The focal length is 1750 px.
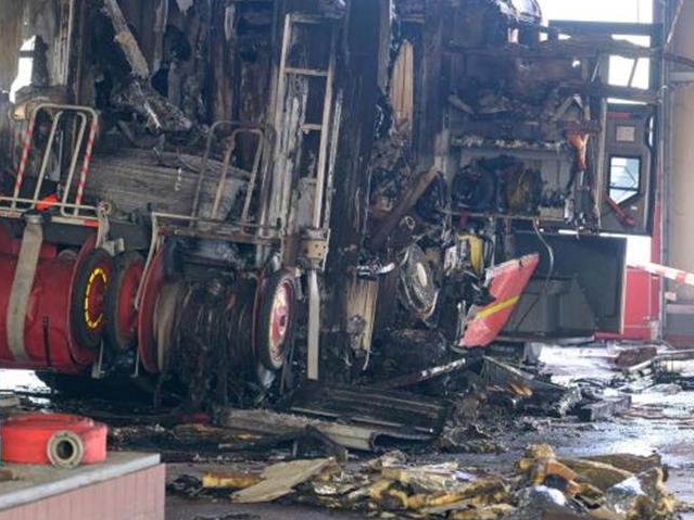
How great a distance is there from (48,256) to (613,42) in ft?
17.5

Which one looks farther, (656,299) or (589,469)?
(656,299)

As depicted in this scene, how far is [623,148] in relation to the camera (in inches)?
592

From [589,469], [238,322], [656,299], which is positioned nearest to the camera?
[589,469]

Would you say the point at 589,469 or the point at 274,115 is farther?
the point at 274,115

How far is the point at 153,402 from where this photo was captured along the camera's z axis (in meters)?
12.3

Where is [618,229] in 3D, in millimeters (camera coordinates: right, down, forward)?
(2363, -266, 15322)

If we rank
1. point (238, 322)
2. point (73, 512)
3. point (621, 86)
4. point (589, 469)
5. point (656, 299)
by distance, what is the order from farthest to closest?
1. point (656, 299)
2. point (621, 86)
3. point (238, 322)
4. point (589, 469)
5. point (73, 512)

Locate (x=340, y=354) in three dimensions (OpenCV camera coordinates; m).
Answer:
(-0.05, 0.67, 12.37)

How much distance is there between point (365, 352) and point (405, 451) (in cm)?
186

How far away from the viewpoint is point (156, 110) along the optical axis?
12.4 metres

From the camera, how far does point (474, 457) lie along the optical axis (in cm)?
1063

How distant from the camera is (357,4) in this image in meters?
12.4

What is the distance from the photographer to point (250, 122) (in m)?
12.4

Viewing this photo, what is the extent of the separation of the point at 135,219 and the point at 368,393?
202cm

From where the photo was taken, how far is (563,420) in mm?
12838

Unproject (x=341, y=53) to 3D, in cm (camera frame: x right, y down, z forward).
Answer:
(-4, -145, 1228)

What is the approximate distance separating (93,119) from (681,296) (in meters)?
11.2

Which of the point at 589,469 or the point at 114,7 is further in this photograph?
the point at 114,7

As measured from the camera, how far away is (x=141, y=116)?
40.6ft

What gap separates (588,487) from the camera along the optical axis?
347 inches

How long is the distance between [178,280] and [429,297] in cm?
240

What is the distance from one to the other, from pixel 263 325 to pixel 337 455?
139 centimetres
